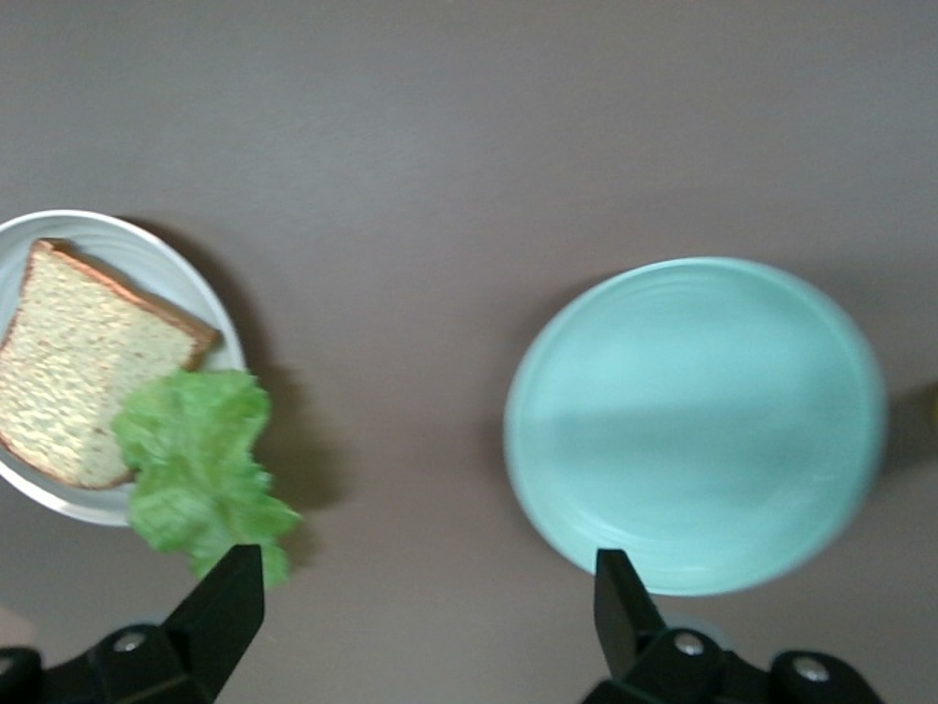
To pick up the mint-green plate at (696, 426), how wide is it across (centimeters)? 22.2 centimeters
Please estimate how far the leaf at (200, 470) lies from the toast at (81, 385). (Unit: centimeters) 9.7 centimeters
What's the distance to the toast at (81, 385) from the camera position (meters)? 0.352 meters
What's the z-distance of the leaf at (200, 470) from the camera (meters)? 0.338 meters
